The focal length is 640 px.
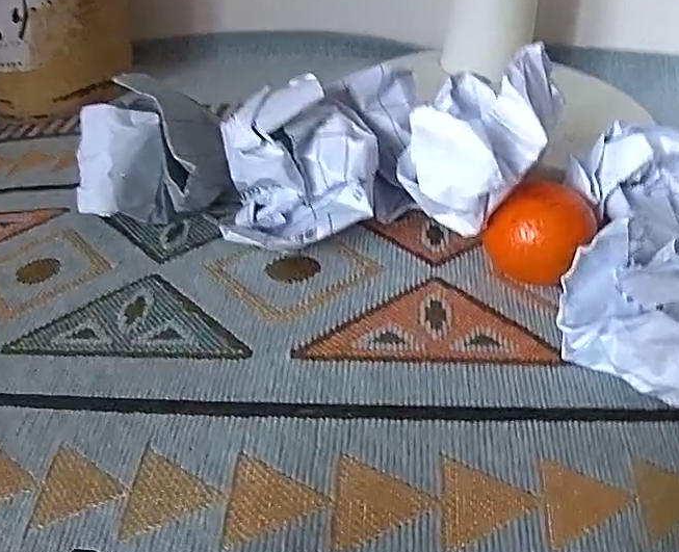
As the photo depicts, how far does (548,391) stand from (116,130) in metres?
0.18

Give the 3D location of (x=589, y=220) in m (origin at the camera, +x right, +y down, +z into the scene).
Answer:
(0.085, -0.021, 0.209)

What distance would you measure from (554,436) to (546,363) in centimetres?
2.9

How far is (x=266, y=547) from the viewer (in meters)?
0.14

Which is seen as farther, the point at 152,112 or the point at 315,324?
the point at 152,112

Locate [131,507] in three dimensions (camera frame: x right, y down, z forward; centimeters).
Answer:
(-5.4, 5.7, 14.9)

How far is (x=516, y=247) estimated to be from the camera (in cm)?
20.9

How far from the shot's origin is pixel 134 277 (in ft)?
0.74

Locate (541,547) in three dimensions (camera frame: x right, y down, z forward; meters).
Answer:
(0.049, 0.065, 0.139)

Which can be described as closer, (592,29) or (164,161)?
(164,161)

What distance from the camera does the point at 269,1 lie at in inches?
15.57

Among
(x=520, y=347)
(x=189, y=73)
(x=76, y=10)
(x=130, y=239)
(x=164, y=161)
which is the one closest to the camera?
(x=520, y=347)

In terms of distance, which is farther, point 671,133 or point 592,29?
point 592,29

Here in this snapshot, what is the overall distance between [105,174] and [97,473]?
0.12m

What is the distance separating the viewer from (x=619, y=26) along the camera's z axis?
385 mm

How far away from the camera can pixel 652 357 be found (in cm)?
16.0

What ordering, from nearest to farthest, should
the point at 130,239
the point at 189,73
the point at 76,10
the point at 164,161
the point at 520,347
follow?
1. the point at 520,347
2. the point at 164,161
3. the point at 130,239
4. the point at 76,10
5. the point at 189,73

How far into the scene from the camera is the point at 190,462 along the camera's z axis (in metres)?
0.16

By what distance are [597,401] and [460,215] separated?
76mm

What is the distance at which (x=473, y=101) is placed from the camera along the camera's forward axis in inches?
8.35

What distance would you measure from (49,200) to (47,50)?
0.11 metres

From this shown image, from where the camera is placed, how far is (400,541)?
0.14 meters

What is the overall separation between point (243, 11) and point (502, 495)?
0.36m
